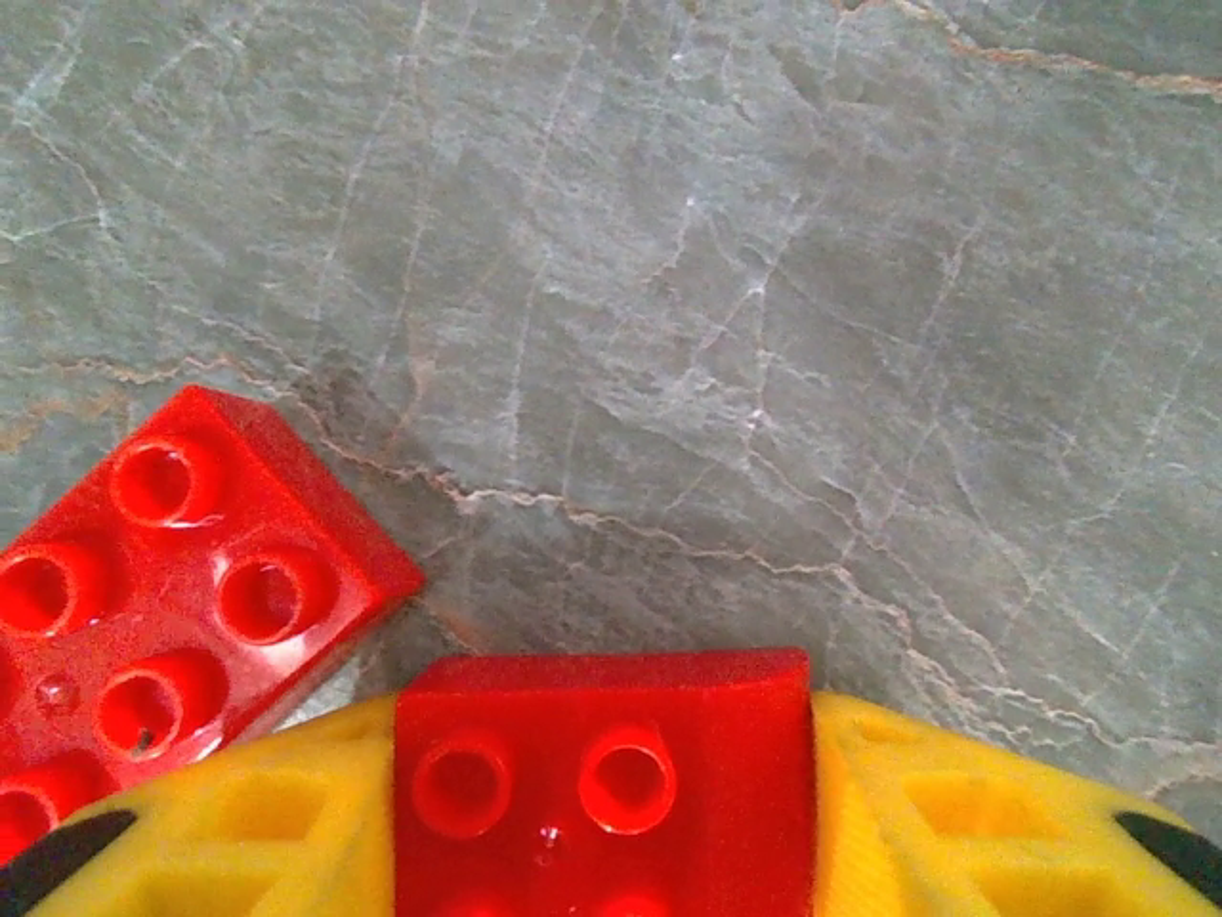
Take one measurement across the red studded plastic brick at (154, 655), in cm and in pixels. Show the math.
Real size ≈ 3.1 cm
Edge pixels: (34, 523), (230, 738)
Size in the image = √((230 - 34)² + (738 - 523)²) = 291 px
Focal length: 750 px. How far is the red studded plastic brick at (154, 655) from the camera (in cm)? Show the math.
Distance = focal length · real size / size in the image = 750 · 3.1 / 291 = 8.0 cm
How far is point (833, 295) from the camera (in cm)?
10.0
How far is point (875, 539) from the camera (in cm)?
9.7
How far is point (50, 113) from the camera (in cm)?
10.0
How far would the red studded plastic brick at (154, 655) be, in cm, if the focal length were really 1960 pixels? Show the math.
Distance = focal length · real size / size in the image = 1960 · 3.1 / 291 = 20.9 cm
